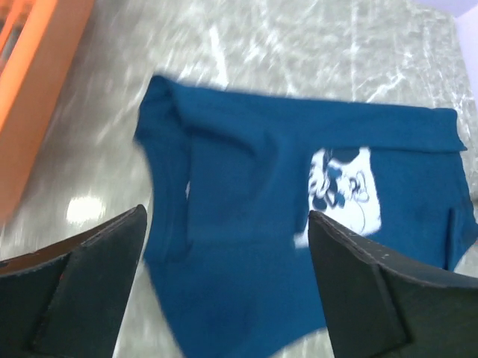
| the shirt at (239,171) horizontal offset from tool tip | Right by 0.6cm. |
| the shirt at (239,171) along-axis offset from fingertips | 16.3cm. |
